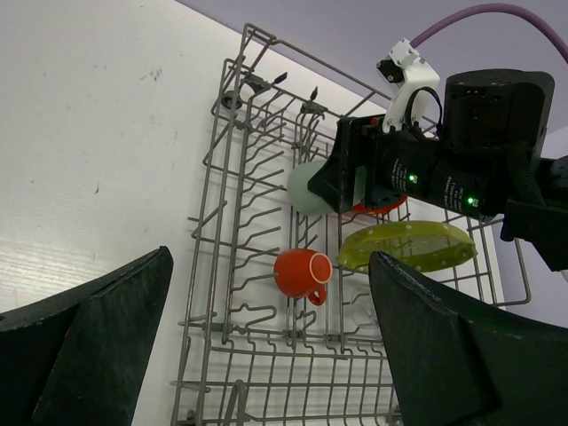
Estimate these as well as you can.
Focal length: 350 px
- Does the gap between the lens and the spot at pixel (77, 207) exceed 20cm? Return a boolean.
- True
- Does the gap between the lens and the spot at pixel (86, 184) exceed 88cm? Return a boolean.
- False
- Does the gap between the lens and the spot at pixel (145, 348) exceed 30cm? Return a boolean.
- False
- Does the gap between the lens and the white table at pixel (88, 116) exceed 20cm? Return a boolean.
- True
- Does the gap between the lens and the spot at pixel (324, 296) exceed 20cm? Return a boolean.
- True
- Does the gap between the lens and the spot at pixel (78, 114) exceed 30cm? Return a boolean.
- True
